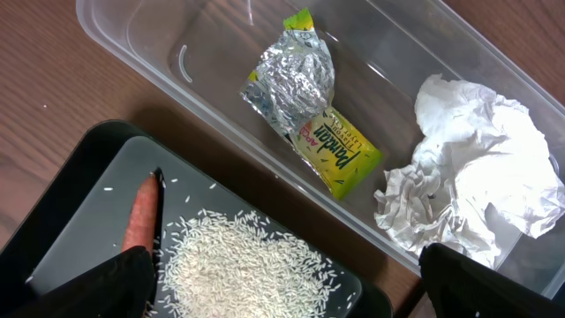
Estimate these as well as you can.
> Along the viewing direction, how far away is the spot at [458, 245]?
209 millimetres
> Depth comparison between the spot at [542, 276] and the spot at [71, 200]: which is farther?
The spot at [71, 200]
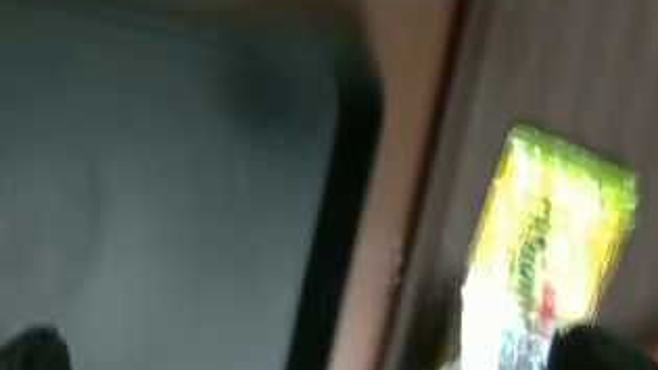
> Along the viewing direction, how far away is the spot at [237, 293]?
274 millimetres
